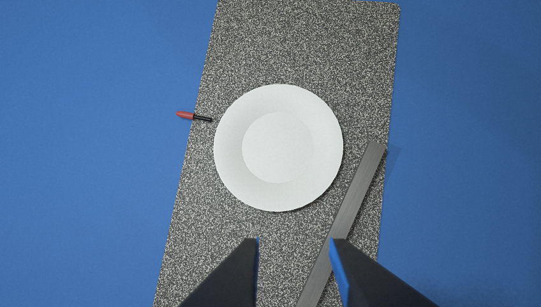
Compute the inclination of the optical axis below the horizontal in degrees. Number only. 77
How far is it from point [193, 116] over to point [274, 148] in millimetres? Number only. 140
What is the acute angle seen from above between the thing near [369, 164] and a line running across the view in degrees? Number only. 64
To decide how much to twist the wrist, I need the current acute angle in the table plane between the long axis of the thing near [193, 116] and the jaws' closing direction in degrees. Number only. 13
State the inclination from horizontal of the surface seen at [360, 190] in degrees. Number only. 0
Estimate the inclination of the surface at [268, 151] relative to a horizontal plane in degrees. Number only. 0
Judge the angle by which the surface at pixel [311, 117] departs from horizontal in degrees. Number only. 20
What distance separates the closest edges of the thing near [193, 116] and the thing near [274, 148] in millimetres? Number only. 20
